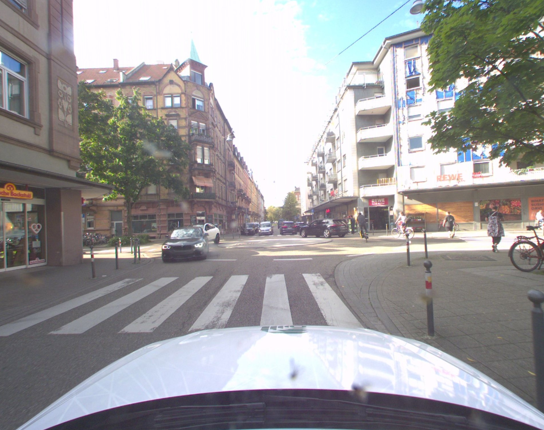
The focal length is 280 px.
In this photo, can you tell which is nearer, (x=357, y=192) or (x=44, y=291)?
(x=44, y=291)

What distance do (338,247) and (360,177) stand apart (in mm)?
15587

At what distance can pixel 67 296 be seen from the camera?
620cm

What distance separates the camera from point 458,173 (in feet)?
70.3

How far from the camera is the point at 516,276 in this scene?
572 centimetres

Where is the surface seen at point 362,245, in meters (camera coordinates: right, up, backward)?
(4.99, -1.62, -15.04)

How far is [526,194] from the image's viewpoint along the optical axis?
20994 mm

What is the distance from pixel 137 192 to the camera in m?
30.0

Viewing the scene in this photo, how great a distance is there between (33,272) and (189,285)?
6.36m

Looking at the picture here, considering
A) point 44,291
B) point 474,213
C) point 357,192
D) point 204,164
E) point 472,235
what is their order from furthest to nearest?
point 204,164 > point 357,192 > point 474,213 > point 472,235 > point 44,291

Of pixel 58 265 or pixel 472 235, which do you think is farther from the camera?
pixel 472 235

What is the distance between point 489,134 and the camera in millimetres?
5665

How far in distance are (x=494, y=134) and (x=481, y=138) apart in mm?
250

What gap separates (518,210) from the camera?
21.3 metres

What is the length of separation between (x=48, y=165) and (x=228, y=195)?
3726 cm

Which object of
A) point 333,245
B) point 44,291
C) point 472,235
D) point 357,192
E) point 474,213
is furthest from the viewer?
point 357,192

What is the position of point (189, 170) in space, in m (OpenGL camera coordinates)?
(-9.75, 5.16, -33.45)

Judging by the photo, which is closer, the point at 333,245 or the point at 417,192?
the point at 333,245

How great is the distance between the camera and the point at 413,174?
24717 mm

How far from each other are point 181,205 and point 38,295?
91.1 ft

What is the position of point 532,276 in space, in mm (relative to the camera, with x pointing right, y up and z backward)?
(5426, -1261, -5574)

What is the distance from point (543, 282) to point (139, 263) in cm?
1223

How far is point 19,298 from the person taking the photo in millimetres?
6117
